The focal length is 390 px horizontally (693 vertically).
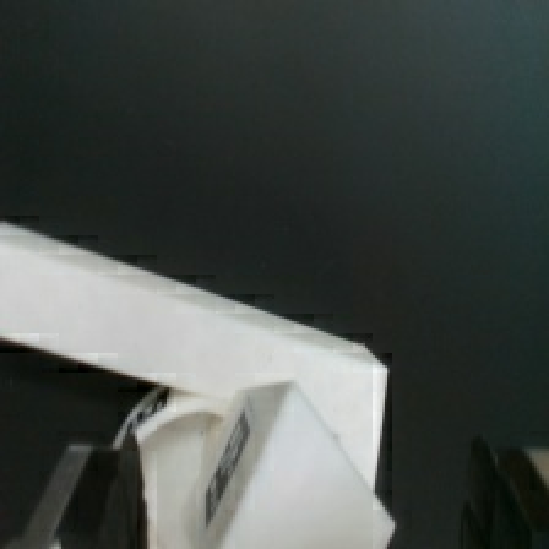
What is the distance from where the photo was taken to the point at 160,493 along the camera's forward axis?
0.176 meters

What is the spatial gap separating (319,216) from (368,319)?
41mm

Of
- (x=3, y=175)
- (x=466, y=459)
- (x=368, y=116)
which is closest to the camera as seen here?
(x=3, y=175)

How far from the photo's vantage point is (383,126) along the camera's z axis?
0.199m

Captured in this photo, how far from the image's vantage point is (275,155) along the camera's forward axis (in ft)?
0.620

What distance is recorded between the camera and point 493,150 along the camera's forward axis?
211mm

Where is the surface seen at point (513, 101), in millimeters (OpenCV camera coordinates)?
(128, -52, 212)

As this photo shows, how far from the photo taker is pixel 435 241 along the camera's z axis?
0.681ft

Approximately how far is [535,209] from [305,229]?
134 millimetres

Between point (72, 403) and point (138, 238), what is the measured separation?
0.169 feet

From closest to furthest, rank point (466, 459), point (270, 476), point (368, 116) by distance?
point (270, 476) → point (368, 116) → point (466, 459)

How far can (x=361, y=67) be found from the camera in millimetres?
195

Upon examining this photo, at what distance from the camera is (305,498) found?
9.6 cm

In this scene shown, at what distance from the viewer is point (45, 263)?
143mm

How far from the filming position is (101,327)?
5.84 inches

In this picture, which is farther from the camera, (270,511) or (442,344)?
(442,344)

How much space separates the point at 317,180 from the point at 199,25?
6.9 cm

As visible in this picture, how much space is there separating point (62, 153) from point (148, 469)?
0.087m

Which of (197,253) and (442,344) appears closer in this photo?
(197,253)

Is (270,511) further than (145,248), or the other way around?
(145,248)

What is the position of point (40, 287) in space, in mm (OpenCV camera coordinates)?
(-88, 4, 144)

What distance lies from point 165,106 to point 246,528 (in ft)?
0.402

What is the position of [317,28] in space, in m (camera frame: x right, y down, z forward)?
(0.019, -0.067, 0.189)
